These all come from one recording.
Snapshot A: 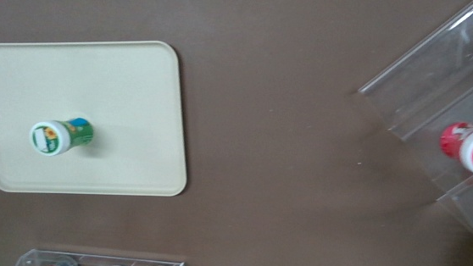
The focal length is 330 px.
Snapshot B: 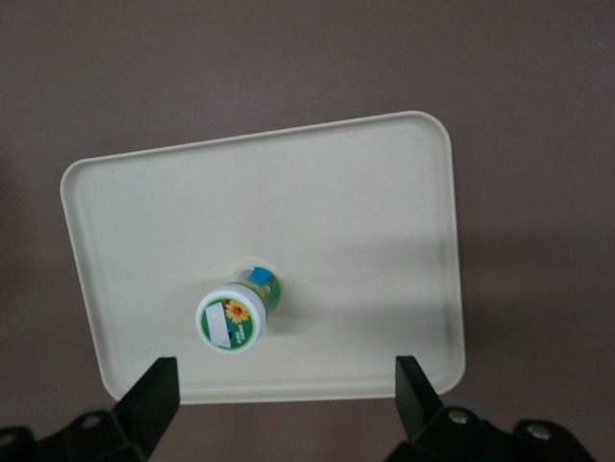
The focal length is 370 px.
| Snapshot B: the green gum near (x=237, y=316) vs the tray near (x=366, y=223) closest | the green gum |
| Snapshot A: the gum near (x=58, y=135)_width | 4.8 cm |
